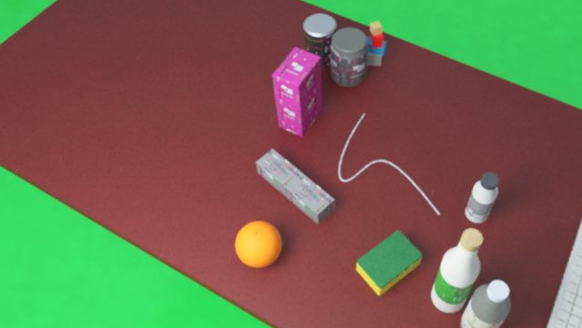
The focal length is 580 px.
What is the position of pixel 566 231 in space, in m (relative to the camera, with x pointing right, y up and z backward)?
(0.528, -0.130, -1.088)

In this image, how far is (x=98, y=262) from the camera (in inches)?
82.16

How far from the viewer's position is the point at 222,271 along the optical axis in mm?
1094

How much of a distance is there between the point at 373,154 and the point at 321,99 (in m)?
0.17

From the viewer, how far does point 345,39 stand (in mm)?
1251

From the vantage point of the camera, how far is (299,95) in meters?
1.14

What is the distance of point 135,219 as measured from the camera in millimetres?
1167

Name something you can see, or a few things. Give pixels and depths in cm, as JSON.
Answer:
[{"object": "bottle", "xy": [457, 273], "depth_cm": 89.7}, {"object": "jar", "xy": [348, 56], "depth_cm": 124.3}]

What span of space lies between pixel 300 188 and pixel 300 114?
0.516ft

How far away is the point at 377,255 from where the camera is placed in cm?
104.9

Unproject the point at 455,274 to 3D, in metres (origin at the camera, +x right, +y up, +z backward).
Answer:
(0.257, -0.172, -0.900)

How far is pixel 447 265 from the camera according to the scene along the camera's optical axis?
909mm

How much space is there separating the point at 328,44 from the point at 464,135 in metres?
0.36

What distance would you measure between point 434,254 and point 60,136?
0.82 meters

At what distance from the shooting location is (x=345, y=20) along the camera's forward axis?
4.754ft
